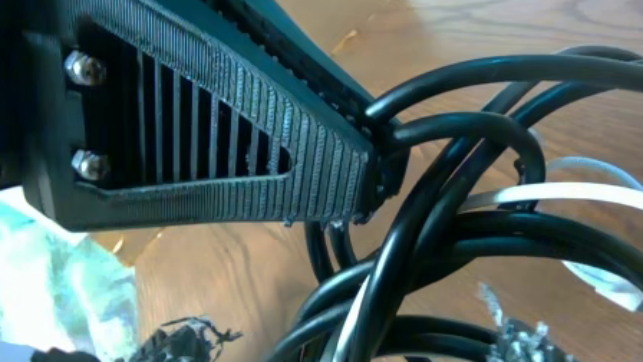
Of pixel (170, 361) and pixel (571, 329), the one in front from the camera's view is pixel (170, 361).
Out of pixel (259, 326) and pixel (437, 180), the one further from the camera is pixel (259, 326).
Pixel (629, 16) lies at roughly 45.6 centimeters from the camera.
